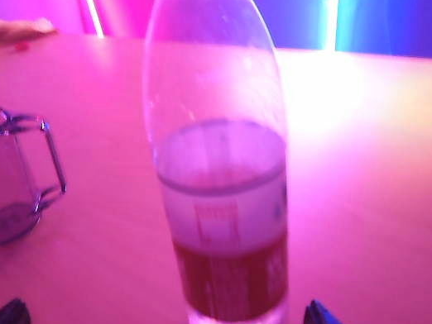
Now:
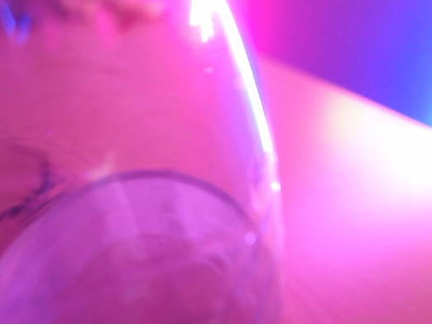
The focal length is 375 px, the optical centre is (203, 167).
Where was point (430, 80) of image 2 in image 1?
[298, 34]
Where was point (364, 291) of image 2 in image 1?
hidden
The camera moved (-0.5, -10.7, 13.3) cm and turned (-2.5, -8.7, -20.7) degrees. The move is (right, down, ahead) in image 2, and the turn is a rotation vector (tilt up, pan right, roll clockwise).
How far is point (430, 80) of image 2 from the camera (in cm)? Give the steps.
Match in image 1: (298, 34)
Lens distortion: small
Corrected for the turn = (298, 34) rotated by (2.5, 8.7, 20.7) degrees = (411, 63)
Shift in x = 411 - 430 = -19 px
Pixels from centre = 411 - 203 = 208 px
Depth = (focal length * move right - pixels from centre * move ahead) / shift = (375 * (-0.5) - 208 * 13.3) / (-19) = (-187.5 - 2766.4) / (-19) = -2953.9 / (-19) = 155.5 cm
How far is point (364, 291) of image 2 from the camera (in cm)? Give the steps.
Match in image 1: hidden, so can't triangulate
Estimated depth ~ 28.4 cm
